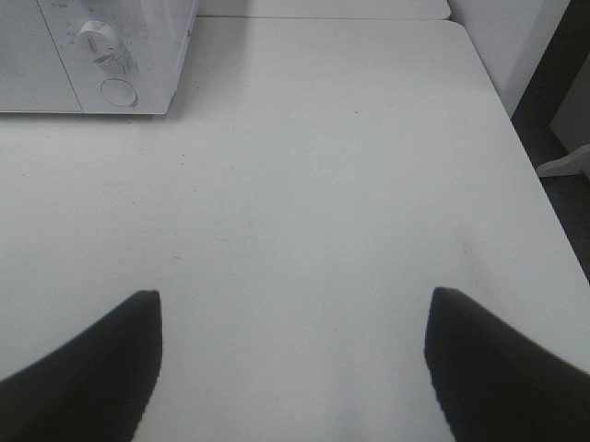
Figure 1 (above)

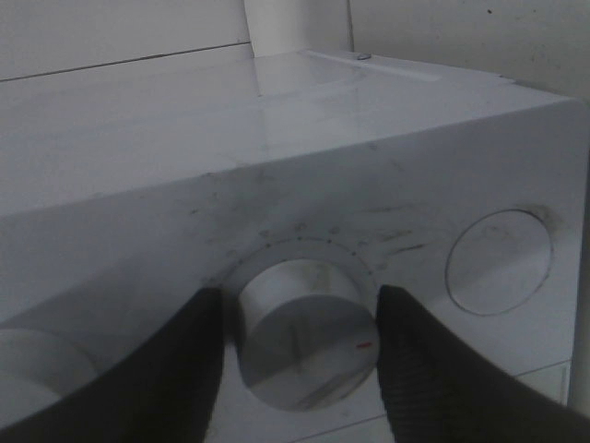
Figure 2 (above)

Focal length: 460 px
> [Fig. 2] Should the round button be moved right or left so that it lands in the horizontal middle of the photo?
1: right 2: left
2
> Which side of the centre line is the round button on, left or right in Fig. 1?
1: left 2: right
1
